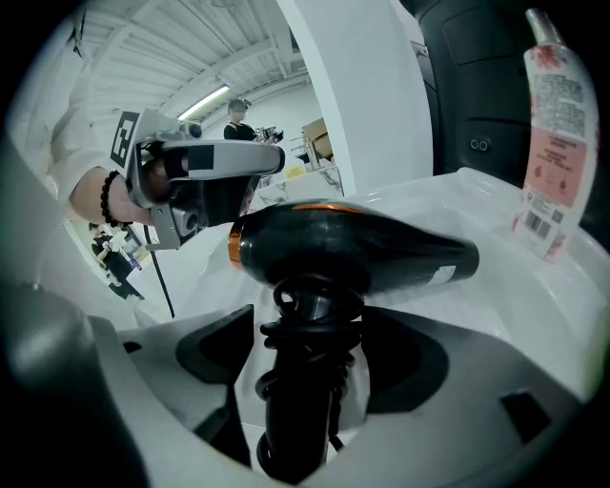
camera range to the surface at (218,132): 2.902 metres
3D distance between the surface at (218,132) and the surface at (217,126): 0.176 metres
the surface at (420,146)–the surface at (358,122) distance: 0.179 metres
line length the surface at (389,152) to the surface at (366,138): 0.069 metres
